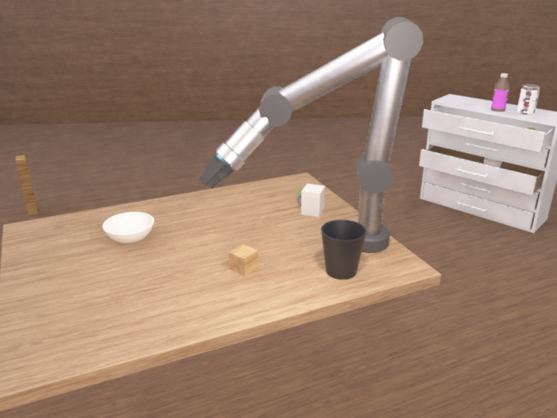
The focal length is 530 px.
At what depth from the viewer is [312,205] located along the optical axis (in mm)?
1324

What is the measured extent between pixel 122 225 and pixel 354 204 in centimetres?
180.0

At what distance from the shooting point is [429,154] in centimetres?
270.2

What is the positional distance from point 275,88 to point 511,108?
6.010 feet

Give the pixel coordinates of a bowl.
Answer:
(129, 226)

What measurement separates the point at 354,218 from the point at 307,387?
0.65 metres

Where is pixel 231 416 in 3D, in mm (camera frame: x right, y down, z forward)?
(-139, 615, 1563)

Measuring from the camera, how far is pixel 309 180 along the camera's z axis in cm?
154.5

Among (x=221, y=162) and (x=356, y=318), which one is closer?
(x=221, y=162)

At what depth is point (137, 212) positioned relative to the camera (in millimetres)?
1268

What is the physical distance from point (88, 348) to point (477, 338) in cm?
144.0

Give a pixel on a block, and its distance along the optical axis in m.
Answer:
[244, 260], 1.071 m

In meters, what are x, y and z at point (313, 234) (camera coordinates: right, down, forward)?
(0.083, 0.060, 1.250)

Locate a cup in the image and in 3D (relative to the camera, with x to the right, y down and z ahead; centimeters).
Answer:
(342, 251), at (12.7, 8.4, 103.5)

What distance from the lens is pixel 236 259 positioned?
1.09 metres

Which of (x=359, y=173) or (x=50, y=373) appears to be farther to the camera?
(x=359, y=173)

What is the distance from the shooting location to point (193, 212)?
1.36 meters

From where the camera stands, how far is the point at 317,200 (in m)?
1.31

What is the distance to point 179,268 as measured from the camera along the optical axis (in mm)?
1116

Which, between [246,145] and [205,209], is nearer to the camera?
[246,145]
